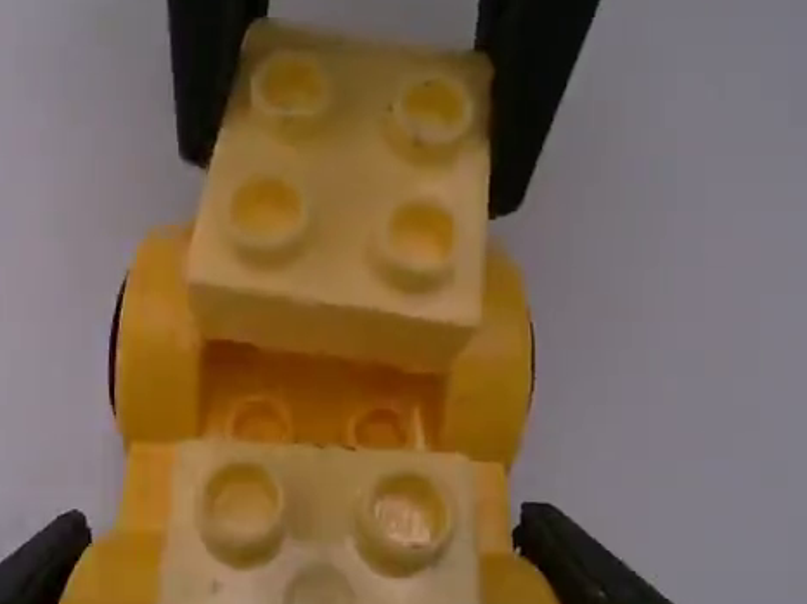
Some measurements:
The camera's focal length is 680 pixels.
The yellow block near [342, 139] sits 5.6 centimeters from the gripper's fingertips.
